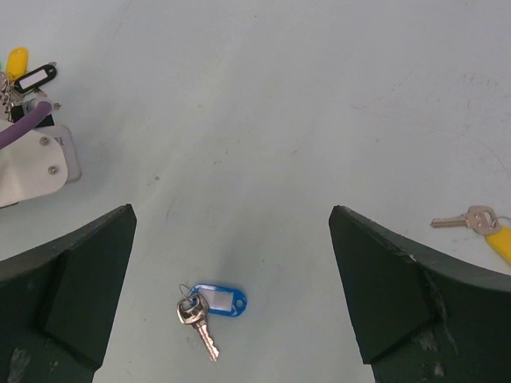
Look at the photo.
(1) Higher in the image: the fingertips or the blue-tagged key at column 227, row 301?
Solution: the fingertips
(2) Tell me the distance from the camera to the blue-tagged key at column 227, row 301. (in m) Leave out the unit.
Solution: 0.28
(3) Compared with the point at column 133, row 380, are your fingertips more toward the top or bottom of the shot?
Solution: top
